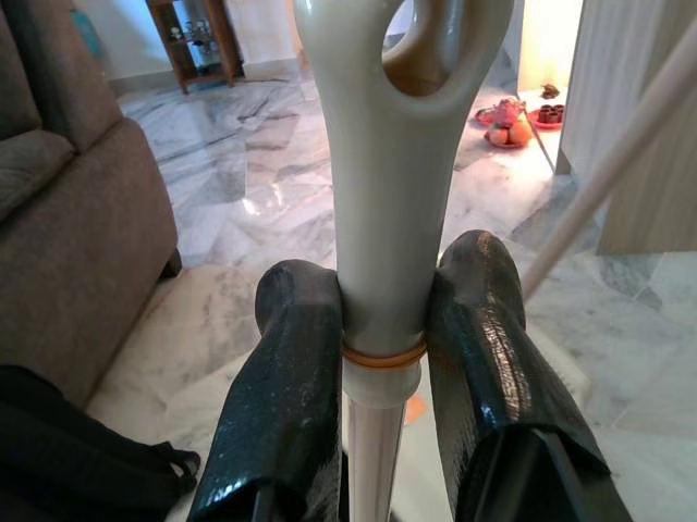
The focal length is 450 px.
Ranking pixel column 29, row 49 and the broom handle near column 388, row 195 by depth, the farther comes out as pixel column 29, row 49.
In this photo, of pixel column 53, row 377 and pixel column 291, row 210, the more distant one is pixel column 291, row 210.
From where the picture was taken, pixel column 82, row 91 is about ninety centimetres away.
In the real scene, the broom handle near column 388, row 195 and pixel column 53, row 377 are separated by ninety-five centimetres, point to point.
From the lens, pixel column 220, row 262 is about one hundred thirty centimetres away.
